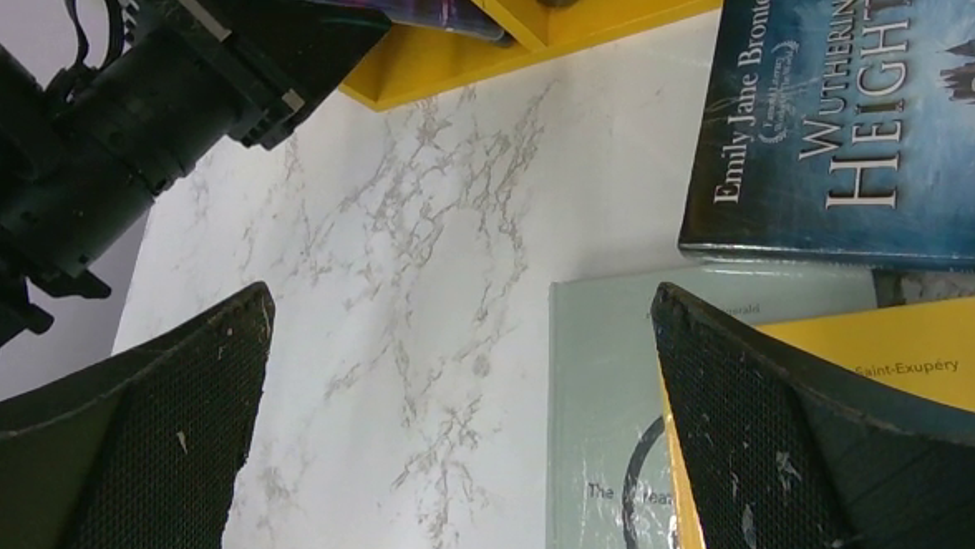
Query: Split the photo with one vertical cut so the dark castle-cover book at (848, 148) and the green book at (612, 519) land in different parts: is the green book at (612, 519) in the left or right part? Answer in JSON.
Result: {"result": "left"}
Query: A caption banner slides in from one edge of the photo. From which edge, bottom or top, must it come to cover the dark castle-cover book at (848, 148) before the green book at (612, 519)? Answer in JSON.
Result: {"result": "top"}
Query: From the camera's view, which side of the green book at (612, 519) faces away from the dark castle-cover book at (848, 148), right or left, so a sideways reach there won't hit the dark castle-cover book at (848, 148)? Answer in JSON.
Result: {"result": "left"}
